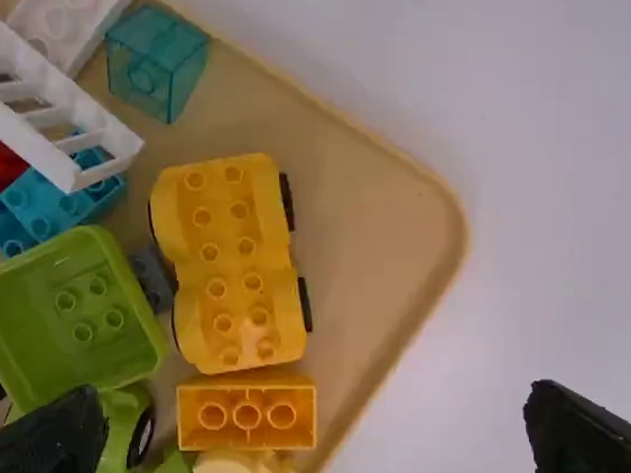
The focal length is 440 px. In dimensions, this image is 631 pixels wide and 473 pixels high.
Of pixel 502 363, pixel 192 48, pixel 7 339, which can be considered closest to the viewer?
pixel 7 339

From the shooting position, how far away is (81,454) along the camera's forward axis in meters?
0.084

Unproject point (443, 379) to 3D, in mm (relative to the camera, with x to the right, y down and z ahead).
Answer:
(68, 76, 231)

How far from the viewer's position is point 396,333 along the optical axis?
0.225 meters

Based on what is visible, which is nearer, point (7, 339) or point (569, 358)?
point (7, 339)

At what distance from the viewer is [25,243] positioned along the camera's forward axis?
19.5cm

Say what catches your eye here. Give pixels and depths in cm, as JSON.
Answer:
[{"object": "tan tray", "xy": [456, 215], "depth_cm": 21.9}]

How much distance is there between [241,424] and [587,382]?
18.5 cm

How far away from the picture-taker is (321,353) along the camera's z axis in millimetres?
225

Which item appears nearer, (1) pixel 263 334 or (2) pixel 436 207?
(1) pixel 263 334

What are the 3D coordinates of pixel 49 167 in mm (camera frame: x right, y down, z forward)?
(-103, -27, 169)

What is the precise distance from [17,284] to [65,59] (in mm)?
99

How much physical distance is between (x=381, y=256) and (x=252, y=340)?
2.99 inches

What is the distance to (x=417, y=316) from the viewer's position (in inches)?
8.83

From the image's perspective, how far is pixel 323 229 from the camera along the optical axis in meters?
0.220

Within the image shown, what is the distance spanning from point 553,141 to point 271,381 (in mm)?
184

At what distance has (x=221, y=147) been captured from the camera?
216 millimetres

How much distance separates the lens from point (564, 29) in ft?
0.715
